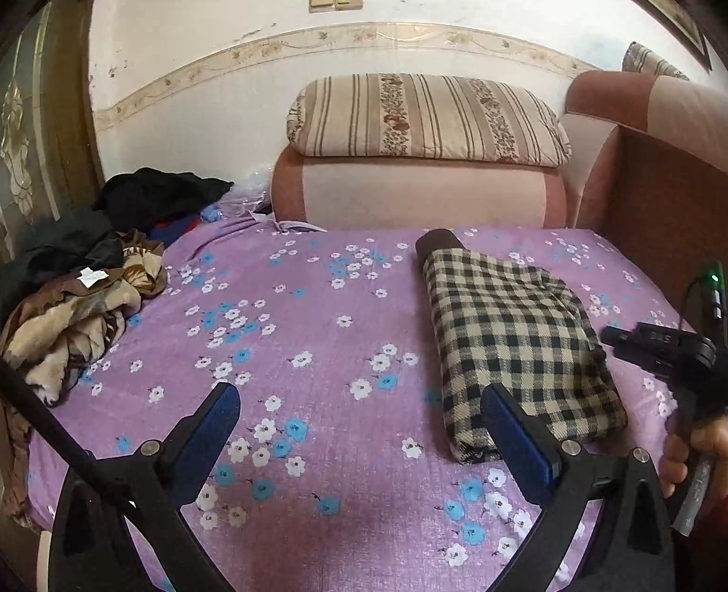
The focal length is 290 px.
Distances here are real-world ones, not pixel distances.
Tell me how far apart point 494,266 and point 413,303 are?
14.1 cm

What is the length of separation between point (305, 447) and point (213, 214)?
0.70 metres

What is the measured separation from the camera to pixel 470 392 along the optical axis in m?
0.23

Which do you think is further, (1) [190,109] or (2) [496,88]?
(1) [190,109]

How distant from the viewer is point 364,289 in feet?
1.54

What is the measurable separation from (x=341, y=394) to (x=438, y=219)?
0.53 m

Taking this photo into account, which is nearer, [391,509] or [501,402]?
[501,402]

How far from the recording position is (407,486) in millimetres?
211

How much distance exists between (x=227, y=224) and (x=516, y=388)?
2.225 feet

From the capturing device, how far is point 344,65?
701 mm

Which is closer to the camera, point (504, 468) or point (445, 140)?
point (504, 468)

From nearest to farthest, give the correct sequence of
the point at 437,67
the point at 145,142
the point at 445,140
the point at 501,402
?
the point at 501,402 < the point at 445,140 < the point at 437,67 < the point at 145,142

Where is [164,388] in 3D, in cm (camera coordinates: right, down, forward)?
(-26.0, 11.9, 29.7)

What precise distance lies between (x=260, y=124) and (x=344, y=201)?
1.580ft

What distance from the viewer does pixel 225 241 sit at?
60.6cm

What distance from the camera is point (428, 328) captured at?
0.39 metres

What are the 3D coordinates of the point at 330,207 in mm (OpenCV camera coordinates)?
(-83, -220, 688)

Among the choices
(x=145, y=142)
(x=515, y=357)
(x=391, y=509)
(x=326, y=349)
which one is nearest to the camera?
(x=391, y=509)

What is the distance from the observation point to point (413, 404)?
0.29 metres

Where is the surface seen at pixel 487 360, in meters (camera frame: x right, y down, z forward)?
(0.120, 0.062, 0.256)

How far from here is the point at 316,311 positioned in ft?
1.41

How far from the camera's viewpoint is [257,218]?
691 mm

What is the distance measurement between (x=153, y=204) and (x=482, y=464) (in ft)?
3.02
